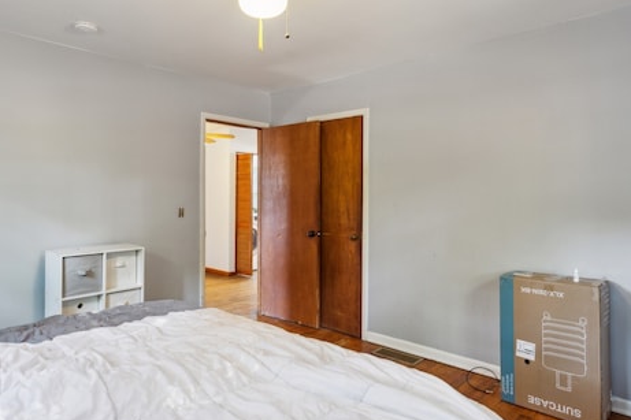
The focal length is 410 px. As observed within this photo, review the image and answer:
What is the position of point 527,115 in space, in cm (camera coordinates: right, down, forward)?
(144, -65, 292)

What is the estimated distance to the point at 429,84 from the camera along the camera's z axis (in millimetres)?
3372

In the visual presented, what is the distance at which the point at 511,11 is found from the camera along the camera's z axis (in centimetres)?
259

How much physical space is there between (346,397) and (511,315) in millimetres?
1894

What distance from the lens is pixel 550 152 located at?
9.30 feet

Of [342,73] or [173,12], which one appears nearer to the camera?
[173,12]

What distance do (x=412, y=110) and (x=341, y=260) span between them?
1514 millimetres

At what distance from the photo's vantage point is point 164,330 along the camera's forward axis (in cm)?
174

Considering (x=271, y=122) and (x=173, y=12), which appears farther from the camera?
(x=271, y=122)

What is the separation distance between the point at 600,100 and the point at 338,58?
1804 millimetres

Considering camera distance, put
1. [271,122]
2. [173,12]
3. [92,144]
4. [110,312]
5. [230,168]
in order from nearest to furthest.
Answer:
[110,312] < [173,12] < [92,144] < [271,122] < [230,168]

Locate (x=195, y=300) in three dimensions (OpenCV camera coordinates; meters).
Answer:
(-1.15, 0.86, 3.83)

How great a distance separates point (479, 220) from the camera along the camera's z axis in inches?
124

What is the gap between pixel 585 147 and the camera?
272 cm

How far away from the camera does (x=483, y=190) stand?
313 cm

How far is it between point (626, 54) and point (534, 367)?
1957 mm

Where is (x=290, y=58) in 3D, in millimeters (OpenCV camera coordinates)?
(-210, -1247, 3330)

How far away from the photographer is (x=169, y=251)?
11.9 ft

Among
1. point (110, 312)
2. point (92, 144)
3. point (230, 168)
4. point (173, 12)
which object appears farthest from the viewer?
point (230, 168)

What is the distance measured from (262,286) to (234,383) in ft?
10.5

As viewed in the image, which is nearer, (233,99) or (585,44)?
(585,44)

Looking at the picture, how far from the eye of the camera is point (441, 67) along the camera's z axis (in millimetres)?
3300

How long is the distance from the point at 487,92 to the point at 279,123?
214cm
